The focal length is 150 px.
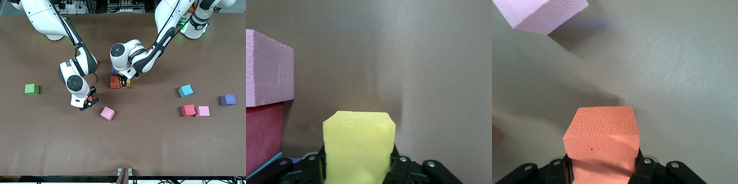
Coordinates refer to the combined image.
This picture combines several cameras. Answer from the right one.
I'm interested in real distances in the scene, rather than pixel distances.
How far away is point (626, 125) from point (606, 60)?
8.7 centimetres

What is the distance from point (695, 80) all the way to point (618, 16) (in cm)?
12.0

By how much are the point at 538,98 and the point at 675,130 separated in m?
0.188

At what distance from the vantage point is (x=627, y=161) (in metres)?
0.119

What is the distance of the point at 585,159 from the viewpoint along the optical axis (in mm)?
118

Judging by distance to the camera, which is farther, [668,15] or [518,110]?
[518,110]

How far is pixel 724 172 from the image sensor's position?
0.227 metres

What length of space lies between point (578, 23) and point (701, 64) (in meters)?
0.153

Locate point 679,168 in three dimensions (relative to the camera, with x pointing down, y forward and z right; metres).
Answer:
(0.052, 0.101, 0.044)

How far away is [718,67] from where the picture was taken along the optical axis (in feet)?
0.591

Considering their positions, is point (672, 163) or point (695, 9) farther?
point (695, 9)

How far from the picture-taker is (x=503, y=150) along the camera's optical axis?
0.705ft

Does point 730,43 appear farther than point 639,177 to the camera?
Yes

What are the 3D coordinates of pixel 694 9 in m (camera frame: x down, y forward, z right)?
(-0.091, 0.162, 0.087)

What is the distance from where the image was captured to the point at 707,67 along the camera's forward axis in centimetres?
18.0

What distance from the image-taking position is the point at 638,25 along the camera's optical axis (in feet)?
0.546

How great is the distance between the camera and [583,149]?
11.5 centimetres
